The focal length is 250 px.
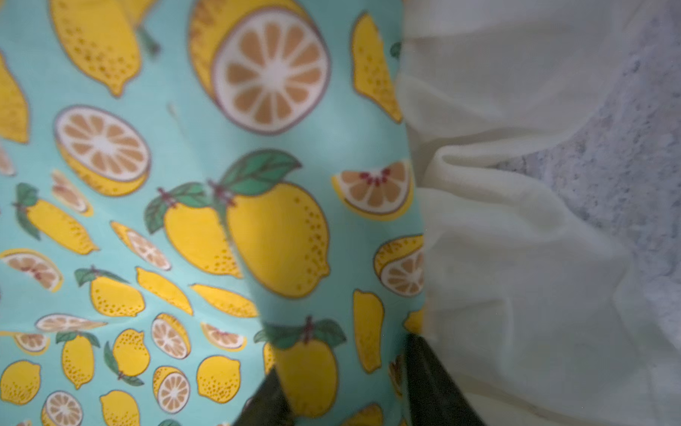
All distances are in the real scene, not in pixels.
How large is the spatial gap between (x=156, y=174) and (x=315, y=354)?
6.2cm

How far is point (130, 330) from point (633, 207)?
0.719 feet

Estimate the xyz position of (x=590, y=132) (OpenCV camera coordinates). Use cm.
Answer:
(8.8, -2.7, 8.5)

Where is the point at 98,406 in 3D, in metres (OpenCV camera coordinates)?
(-0.132, 0.098, 0.143)

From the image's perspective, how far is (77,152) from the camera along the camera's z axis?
69mm

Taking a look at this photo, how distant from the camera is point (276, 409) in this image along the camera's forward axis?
6.7 cm

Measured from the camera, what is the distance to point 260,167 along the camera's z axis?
0.057 m

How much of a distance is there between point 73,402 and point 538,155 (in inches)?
10.05

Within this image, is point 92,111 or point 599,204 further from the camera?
point 599,204

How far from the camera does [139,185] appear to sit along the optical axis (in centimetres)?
7.4

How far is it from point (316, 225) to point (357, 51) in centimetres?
4.0

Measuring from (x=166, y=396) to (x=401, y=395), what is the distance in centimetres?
12.9

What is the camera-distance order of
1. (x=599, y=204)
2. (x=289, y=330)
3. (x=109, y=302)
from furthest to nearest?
1. (x=109, y=302)
2. (x=599, y=204)
3. (x=289, y=330)

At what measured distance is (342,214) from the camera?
6.4cm

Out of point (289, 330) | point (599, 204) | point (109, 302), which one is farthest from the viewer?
point (109, 302)

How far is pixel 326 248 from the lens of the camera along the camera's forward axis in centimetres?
6.3

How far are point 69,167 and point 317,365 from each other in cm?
8.5

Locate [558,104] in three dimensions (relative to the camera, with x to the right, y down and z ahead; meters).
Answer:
(0.078, -0.036, 0.087)

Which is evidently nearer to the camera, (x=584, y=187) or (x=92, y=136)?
(x=92, y=136)

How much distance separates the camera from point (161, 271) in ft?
0.337

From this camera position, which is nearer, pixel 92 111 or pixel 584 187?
pixel 92 111

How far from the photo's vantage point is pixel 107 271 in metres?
0.110

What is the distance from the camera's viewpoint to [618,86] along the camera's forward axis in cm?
8.1
